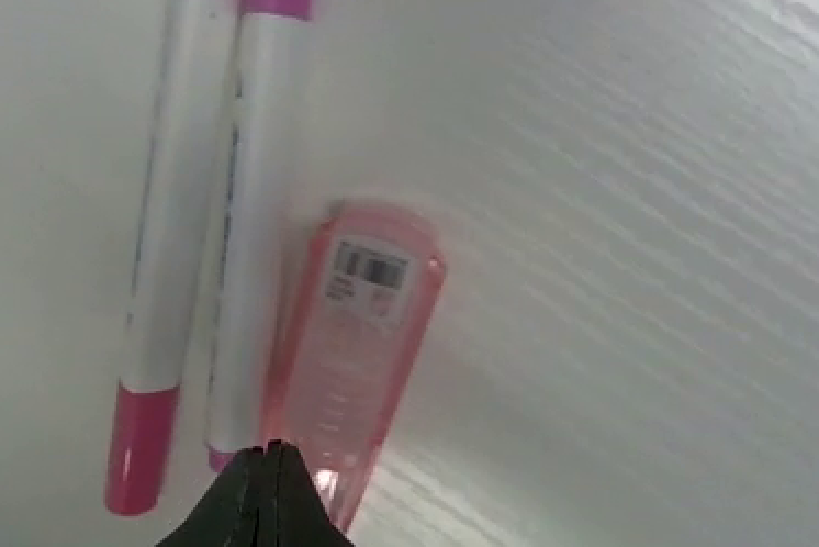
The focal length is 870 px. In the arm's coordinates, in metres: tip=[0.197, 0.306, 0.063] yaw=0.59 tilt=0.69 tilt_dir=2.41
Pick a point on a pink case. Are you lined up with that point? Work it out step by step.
Pink case: pixel (352, 350)
Where the gripper would land if lowered straight down: (302, 421)
Offset right in the image ≈ 0.011 m
Offset up in the image ≈ 0.016 m
Image right, in the arm's axes = (cos(yaw), sin(yaw)) = (cos(0.59), sin(0.59)) = (0.831, 0.556)
Image up, in the arm's axes = (-sin(yaw), cos(yaw)) = (-0.556, 0.831)
Move = offset right × image right + offset up × image up = 0.011 × (0.831, 0.556) + 0.016 × (-0.556, 0.831) = (0.000, 0.019) m
Target = tip + move = (0.197, 0.306) + (0.000, 0.019) = (0.197, 0.325) m
Length of the move = √(0.000² + 0.019²) = 0.019 m
Lined up (within 0.02 m)? 0.019 < 0.02, so yes
